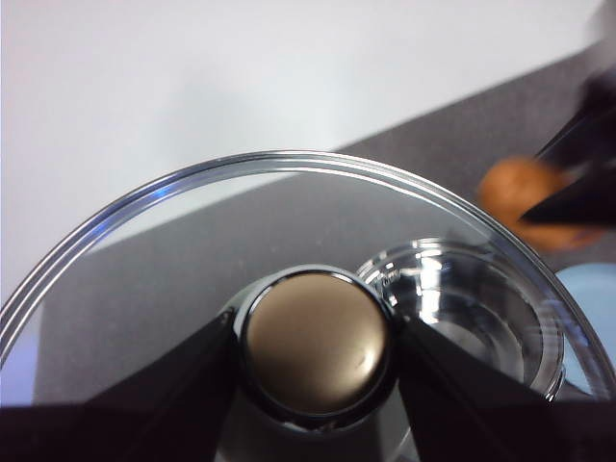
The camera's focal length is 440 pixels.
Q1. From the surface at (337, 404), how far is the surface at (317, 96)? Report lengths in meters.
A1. 0.690 m.

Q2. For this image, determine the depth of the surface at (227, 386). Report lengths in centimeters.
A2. 11.0 cm.

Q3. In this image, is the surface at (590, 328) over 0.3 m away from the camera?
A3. Nope.

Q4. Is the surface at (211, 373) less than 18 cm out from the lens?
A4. Yep.

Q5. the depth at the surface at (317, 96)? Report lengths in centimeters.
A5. 73.8 cm.

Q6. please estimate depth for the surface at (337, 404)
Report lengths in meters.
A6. 0.103 m.

